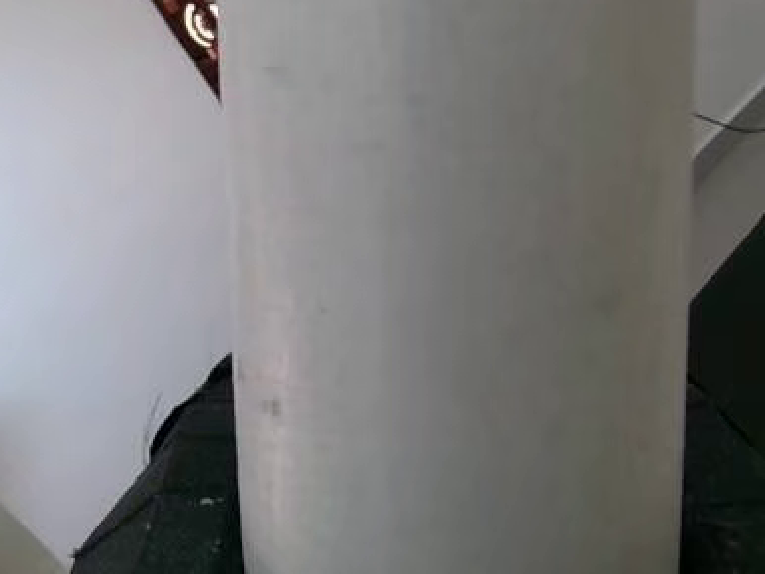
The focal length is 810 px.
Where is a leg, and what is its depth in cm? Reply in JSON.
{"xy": [462, 307], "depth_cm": 5.3}
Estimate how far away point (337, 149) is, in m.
0.054
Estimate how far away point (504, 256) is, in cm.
5.3
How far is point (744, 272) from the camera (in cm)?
48.3
